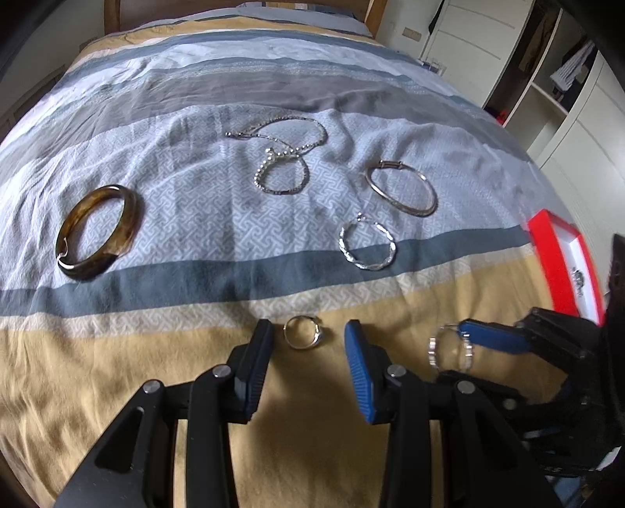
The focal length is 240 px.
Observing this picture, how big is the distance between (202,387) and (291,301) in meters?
0.066

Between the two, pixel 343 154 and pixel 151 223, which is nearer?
pixel 151 223

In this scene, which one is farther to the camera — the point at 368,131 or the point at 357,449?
the point at 368,131

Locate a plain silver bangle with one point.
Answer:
(402, 187)

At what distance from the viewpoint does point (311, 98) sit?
0.802 feet

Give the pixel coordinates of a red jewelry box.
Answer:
(563,262)

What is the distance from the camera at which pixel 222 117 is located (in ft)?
0.627

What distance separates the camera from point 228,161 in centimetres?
16.4

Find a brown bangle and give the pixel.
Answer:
(97,231)

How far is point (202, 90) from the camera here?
0.222 metres

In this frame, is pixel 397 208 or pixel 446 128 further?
pixel 446 128

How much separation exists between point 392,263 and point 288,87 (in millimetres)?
267

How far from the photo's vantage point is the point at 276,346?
0.110 metres

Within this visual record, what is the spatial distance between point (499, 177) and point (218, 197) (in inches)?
14.29

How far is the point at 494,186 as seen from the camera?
23.6cm

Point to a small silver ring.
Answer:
(302, 332)

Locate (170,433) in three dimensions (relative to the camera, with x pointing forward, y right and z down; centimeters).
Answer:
(5.5, -4.6, 5.7)

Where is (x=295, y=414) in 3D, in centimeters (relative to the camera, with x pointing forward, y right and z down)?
(9.6, -0.7, 7.0)

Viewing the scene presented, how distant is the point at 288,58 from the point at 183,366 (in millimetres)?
526

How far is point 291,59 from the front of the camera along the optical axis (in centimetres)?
34.3

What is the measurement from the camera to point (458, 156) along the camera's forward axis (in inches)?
9.34
